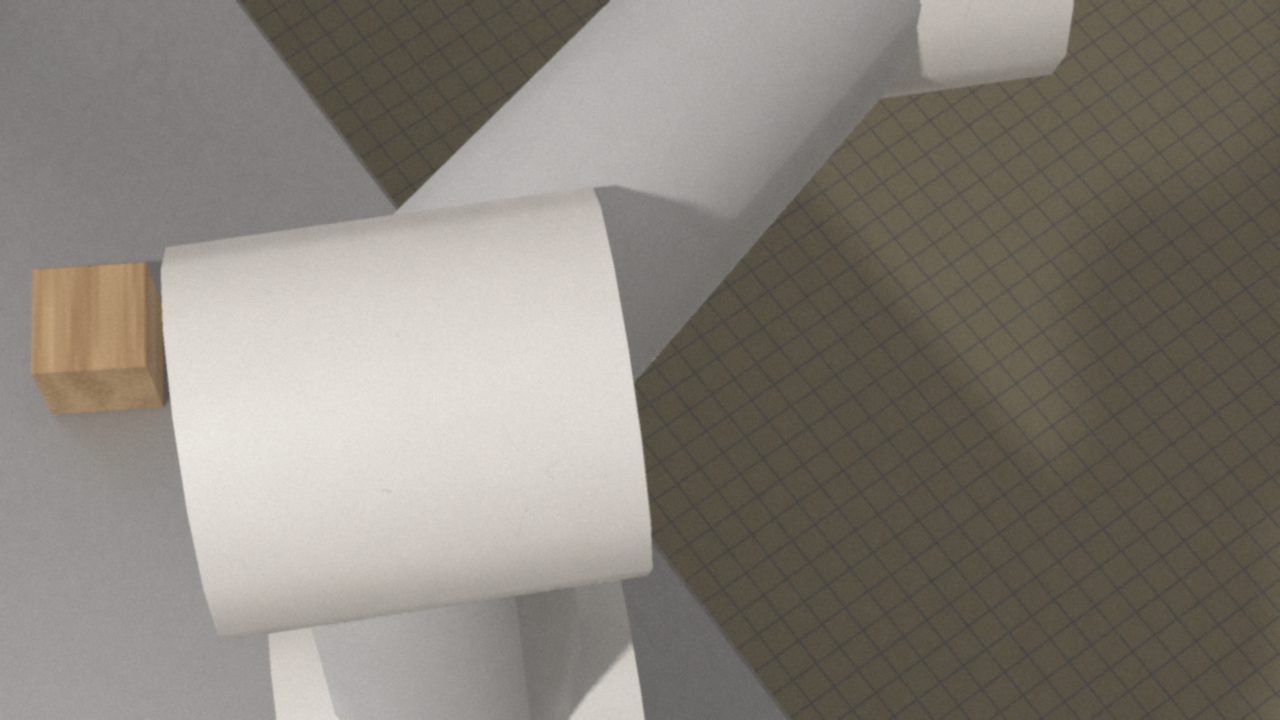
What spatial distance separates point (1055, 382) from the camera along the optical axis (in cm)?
194.0

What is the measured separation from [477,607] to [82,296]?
419 mm

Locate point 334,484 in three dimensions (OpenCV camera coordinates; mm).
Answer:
(-77, 31, 698)

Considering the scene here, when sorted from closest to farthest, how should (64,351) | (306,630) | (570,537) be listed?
(570,537) < (306,630) < (64,351)

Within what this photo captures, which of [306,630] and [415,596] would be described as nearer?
[415,596]

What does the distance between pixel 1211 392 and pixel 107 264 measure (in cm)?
100.8

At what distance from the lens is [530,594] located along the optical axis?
788 millimetres

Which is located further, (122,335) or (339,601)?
(122,335)

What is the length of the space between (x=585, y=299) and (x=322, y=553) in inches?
3.65

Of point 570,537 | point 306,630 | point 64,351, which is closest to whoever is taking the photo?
point 570,537

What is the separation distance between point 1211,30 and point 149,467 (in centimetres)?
112.3

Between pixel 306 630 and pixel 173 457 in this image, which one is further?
pixel 173 457

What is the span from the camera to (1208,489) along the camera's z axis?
191.1cm

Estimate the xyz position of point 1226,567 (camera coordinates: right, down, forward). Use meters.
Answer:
(0.398, 0.141, 1.890)

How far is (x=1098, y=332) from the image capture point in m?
1.96

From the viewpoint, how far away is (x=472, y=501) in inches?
27.78

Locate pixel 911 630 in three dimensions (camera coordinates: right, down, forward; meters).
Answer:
(0.182, 0.182, 1.871)

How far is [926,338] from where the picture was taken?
1.95 m

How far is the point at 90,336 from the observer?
113.0 cm

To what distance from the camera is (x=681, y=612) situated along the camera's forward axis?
44.73 inches

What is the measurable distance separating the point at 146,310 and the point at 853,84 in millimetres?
404

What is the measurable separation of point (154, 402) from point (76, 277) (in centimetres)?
6.3

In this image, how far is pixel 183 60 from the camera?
1231mm
